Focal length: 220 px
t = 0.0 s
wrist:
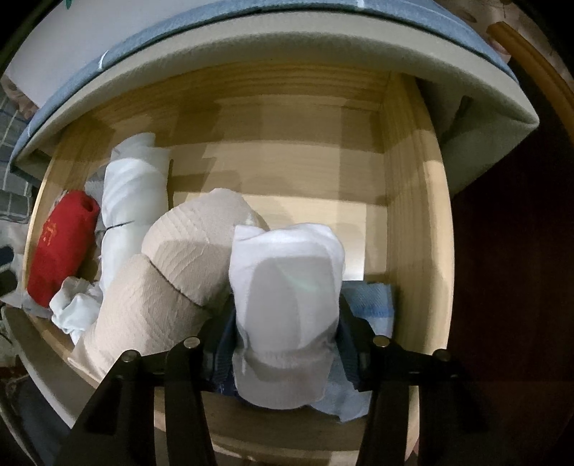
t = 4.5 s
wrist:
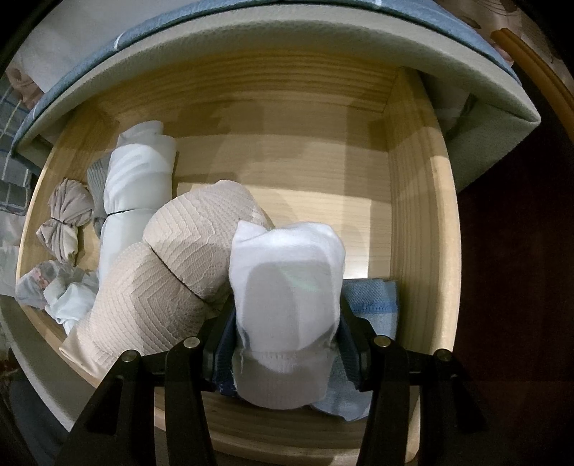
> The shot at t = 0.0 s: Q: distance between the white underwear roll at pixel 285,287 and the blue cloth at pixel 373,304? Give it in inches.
2.3 in
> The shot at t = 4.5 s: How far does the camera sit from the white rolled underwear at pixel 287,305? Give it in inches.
3.7 in
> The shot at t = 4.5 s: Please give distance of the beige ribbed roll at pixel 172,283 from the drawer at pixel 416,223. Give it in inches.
5.6 in
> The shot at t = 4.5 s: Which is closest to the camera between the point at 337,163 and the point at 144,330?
the point at 144,330
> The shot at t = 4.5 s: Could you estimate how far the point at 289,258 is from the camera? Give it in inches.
3.9 in
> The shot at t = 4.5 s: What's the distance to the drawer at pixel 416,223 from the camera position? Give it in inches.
4.7 in
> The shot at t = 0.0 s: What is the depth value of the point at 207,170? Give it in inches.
7.6 in
